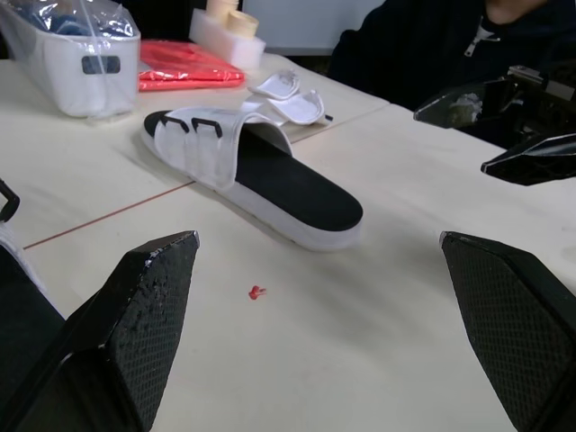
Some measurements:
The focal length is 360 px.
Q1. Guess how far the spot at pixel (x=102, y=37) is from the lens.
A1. about 33.9 centimetres

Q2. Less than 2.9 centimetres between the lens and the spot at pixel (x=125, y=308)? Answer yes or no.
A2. no

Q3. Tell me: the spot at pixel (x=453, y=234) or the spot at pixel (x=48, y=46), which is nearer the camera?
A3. the spot at pixel (x=453, y=234)

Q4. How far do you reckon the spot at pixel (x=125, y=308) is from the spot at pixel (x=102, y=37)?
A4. about 36.9 centimetres

